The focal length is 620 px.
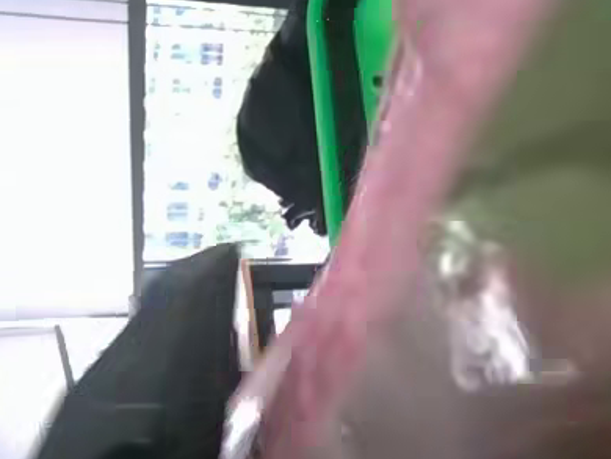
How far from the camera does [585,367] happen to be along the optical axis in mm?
67

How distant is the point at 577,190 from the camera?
7.2 centimetres

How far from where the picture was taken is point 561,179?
0.073 metres

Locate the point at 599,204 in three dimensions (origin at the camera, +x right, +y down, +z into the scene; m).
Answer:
(0.034, -0.003, 0.071)

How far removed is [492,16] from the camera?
0.081 m

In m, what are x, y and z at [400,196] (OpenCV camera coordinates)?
(0.013, -0.005, 0.084)

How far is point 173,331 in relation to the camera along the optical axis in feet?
0.249

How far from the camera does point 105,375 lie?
2.81 inches

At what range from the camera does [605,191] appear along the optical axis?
0.071 meters

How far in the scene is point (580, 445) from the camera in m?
0.068

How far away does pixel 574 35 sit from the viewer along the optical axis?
7.4 centimetres

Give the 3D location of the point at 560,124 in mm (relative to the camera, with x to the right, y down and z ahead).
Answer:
(31, -13, 74)
